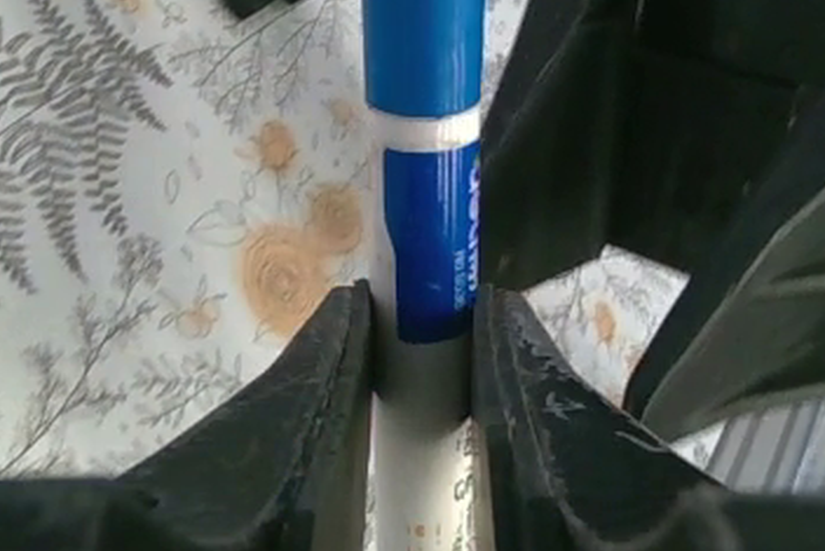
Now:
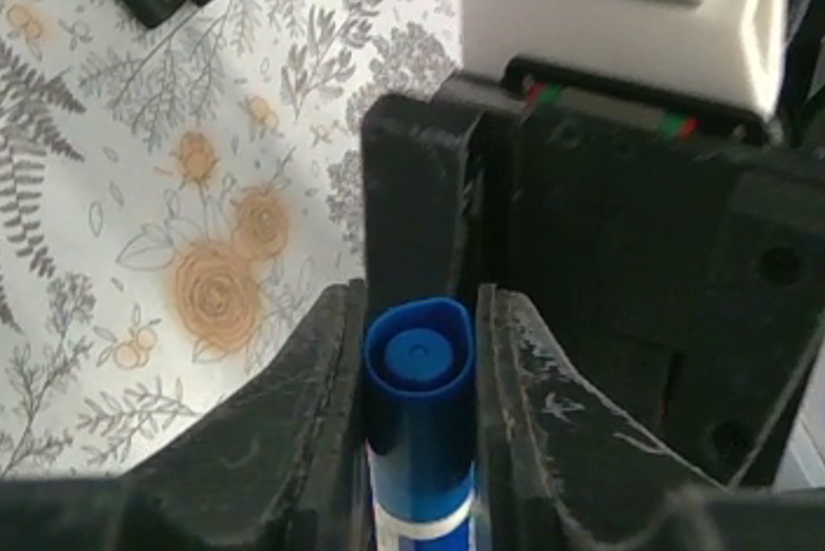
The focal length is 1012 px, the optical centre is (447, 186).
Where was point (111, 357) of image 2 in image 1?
[173, 323]
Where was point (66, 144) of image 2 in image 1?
[150, 113]
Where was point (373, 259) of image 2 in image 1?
moved
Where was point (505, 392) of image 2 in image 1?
on the gripper
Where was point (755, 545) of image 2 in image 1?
on the gripper
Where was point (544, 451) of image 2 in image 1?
on the gripper
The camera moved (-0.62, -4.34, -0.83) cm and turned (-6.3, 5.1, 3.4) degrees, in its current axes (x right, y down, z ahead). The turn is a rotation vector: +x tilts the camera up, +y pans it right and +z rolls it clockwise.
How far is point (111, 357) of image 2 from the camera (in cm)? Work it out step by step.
In image 1: (173, 323)
Lens distortion: small
Without the rotation = (173, 323) rotated by (6.3, -5.1, -3.4) degrees = (82, 232)
Parallax in y = 232 − 357 = -125 px
Pixels from centre = 232 − 186 = 46 px
Depth = (focal length × move down − pixels from centre × move ahead) ÷ parallax = (1012 × (-4.34) − 46 × (-0.83)) ÷ (-125) = (-4392.08 − (-38.18)) ÷ (-125) = -4353.9 ÷ (-125) = 34.8 cm
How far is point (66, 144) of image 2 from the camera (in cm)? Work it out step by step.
In image 1: (150, 113)
Lens distortion: small
Without the rotation = (150, 113) rotated by (6.3, -5.1, -3.4) degrees = (37, 17)
Parallax in y = 17 − 144 = -127 px
Pixels from centre = 17 − 186 = -169 px
Depth = (focal length × move down − pixels from centre × move ahead) ÷ parallax = (1012 × (-4.34) − (-169) × (-0.83)) ÷ (-127) = (-4392.08 − 140.27) ÷ (-127) = -4532.35 ÷ (-127) = 35.7 cm
